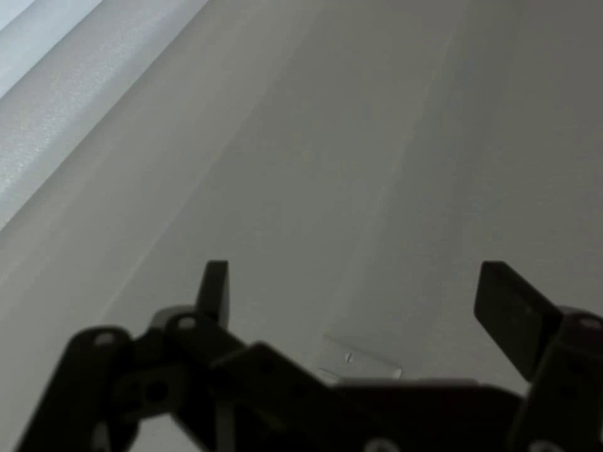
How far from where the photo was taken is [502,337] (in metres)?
0.148

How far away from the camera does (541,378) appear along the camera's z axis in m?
0.092

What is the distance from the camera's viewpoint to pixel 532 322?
13.2cm

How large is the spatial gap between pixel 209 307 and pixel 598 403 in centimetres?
8.7

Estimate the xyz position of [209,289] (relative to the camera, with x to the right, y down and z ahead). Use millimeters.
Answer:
(-27, 18, 133)

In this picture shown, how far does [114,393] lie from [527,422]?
78 mm

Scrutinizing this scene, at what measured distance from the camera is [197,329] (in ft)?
0.362

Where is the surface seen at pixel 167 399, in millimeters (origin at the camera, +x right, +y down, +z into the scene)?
(-34, 44, 113)

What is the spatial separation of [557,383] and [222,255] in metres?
0.304

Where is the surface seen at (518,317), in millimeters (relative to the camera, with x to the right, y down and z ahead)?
(62, 27, 139)

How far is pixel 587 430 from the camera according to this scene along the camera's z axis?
0.252ft

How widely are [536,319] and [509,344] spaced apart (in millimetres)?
17

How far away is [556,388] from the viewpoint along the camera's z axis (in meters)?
0.089

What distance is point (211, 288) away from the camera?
0.134 metres

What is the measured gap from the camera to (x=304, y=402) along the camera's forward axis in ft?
0.270

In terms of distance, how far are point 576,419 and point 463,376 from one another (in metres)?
0.258

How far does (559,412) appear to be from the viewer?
81 mm
